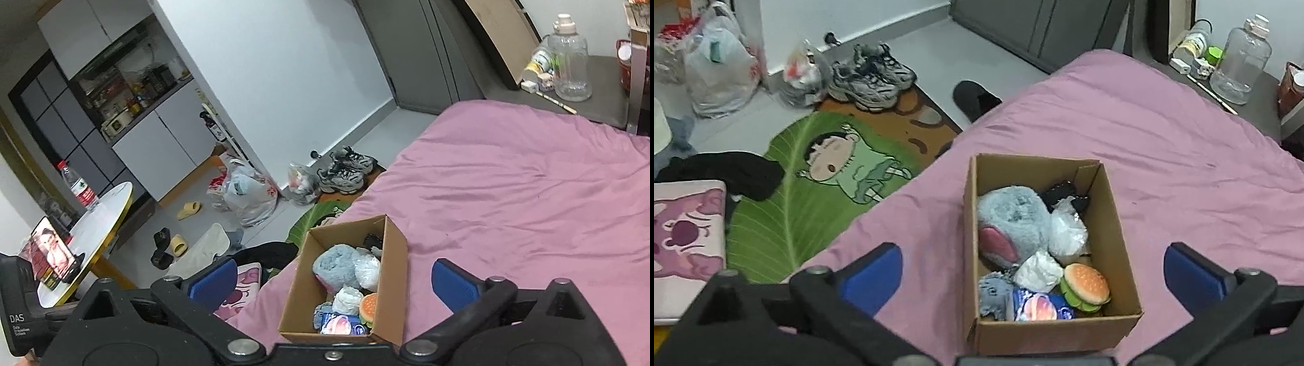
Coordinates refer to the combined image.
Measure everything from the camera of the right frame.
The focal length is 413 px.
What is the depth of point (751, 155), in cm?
94.9
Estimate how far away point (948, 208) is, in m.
0.493
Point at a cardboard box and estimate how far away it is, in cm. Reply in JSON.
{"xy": [1122, 266], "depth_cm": 40.4}
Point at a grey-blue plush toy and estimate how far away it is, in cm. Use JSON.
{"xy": [1009, 222], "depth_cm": 42.7}
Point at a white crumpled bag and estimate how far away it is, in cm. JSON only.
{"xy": [1067, 230], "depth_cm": 44.2}
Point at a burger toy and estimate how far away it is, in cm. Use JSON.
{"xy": [1086, 285], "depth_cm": 41.1}
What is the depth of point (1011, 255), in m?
0.428
